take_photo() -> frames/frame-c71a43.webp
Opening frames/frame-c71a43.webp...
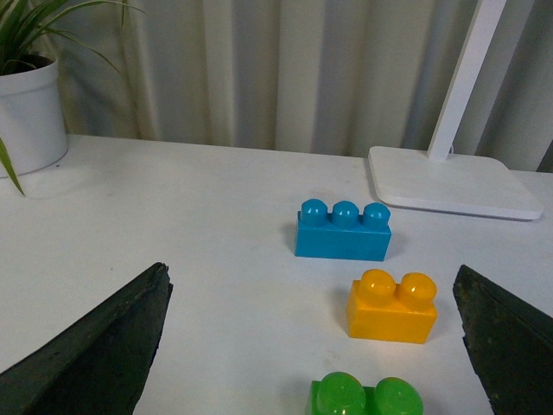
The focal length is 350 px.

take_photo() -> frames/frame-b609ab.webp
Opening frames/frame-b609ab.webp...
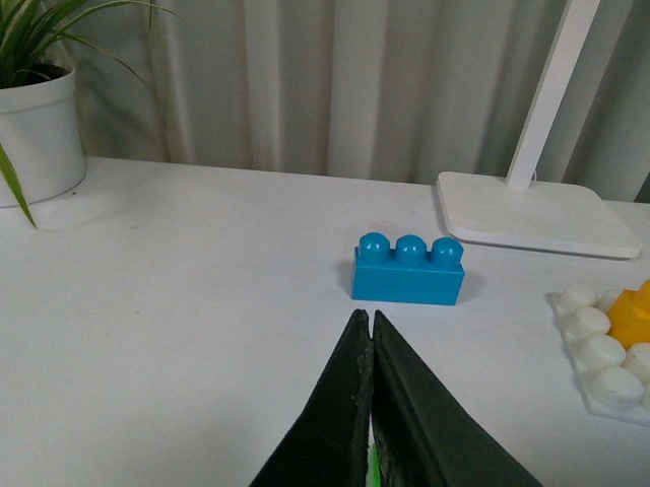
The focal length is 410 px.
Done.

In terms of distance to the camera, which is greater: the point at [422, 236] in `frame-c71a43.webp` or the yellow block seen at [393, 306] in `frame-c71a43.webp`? the point at [422, 236] in `frame-c71a43.webp`
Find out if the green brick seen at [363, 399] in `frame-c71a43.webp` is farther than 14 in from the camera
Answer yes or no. no
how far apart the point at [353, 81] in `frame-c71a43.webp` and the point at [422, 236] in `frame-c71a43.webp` 12.7 in
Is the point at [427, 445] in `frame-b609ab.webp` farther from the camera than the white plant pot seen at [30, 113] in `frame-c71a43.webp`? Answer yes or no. no
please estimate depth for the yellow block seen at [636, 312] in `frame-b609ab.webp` 12.1 in
